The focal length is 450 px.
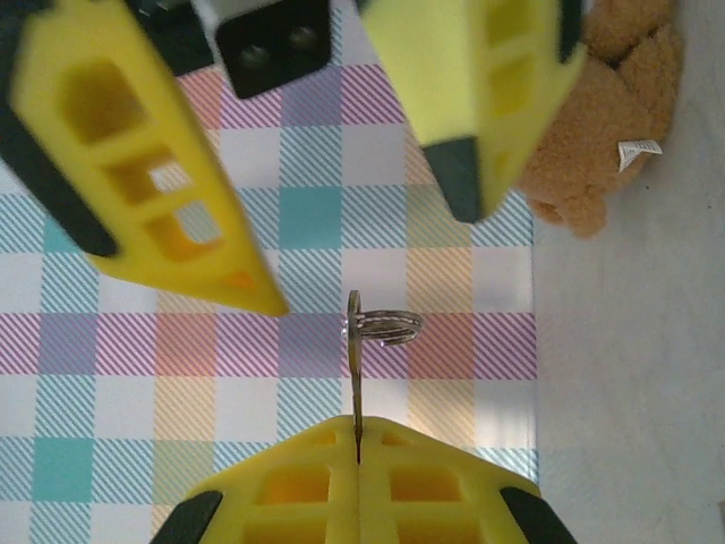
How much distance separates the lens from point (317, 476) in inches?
2.80

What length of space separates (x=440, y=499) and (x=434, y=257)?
539 millimetres

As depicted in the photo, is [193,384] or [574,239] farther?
[193,384]

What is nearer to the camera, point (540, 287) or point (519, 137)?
point (519, 137)

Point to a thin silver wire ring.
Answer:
[385,326]

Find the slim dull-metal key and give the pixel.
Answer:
(357,375)

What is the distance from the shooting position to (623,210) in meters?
0.352

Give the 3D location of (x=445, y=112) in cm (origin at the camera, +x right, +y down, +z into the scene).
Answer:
(1.9, -3.3, 9.2)

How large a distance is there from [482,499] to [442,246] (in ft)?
1.816

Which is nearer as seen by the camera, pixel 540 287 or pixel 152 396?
pixel 540 287

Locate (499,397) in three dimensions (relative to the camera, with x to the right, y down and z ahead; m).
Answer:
(0.186, 0.161, 0.579)

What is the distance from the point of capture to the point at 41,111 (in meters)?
0.069

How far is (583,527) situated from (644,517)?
119mm

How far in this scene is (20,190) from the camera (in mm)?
660

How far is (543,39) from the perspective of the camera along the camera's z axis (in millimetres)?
80

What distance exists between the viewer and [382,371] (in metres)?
0.596

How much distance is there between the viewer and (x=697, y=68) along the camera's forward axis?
0.267 m

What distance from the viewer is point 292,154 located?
24.79 inches

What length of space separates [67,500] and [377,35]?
2.479 feet
